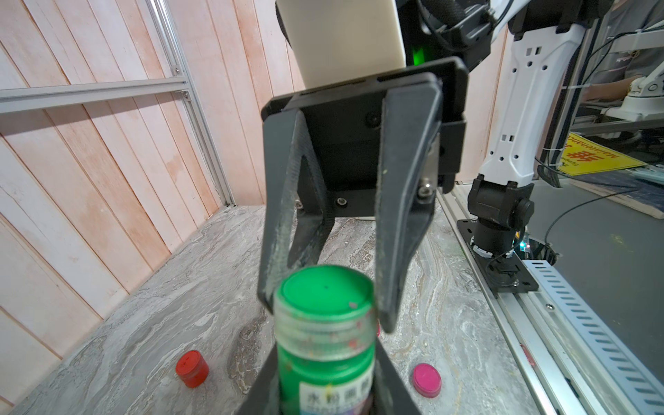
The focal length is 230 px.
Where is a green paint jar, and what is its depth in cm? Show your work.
Pixel: (323, 298)
Edge pixels: (276, 340), (375, 340)
Size in pixels = 375 − 276 = 99 px
True size ≈ 2.8 cm
Depth = focal length × true size ÷ size in pixels = 230 × 2.8 ÷ 99 = 6.5 cm
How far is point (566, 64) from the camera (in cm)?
30.3
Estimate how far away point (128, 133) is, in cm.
53.1
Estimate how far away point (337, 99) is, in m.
0.097
